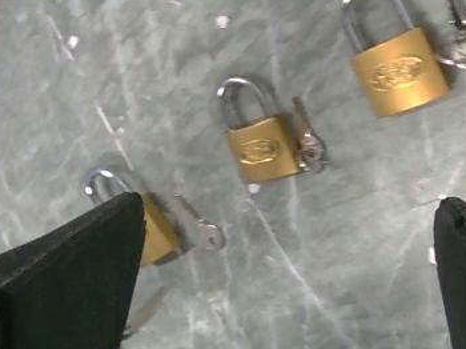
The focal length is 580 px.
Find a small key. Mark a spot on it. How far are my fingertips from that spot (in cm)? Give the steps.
Where the fingertips would meet: at (290, 207), depth ≈ 14.9 cm
Small key: at (209, 231), depth ≈ 35.8 cm
Forward = object depth − fingertip depth = 35.8 − 14.9 = 20.9 cm
Right of the fingertips ≈ -5.8 cm
Down from the fingertips ≈ 4.1 cm
Total distance = √(forward² + right² + down²) = √(20.9² + (-5.8)² + 4.1²) = 22.1 cm
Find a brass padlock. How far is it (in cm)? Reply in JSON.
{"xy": [163, 243], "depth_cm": 36.3}
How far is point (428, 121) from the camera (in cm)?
26.5
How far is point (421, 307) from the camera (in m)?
0.308
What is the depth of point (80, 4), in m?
0.335
